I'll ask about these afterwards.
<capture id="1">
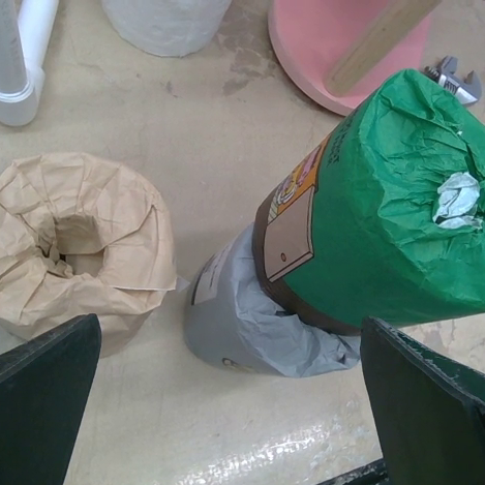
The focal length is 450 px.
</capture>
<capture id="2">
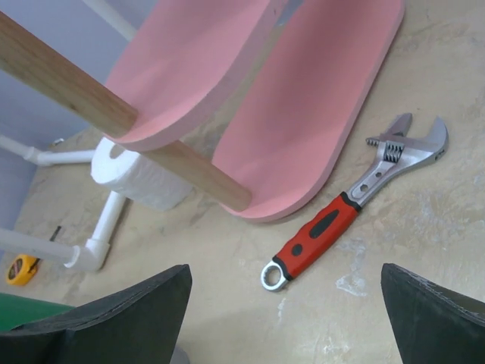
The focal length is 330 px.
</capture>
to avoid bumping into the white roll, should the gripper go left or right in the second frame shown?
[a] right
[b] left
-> [a] right
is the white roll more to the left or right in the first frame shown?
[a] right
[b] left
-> [b] left
